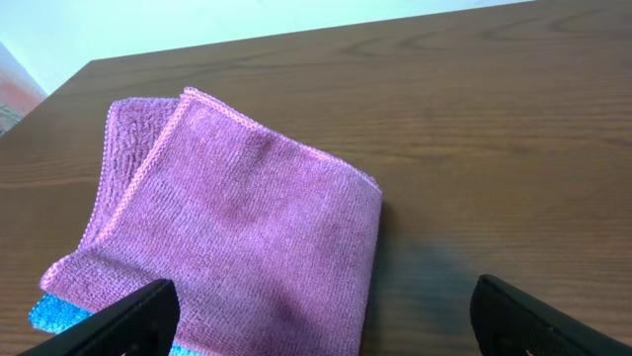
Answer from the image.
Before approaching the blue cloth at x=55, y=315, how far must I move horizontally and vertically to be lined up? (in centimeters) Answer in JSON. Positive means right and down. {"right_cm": -13.9, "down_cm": 6.8}
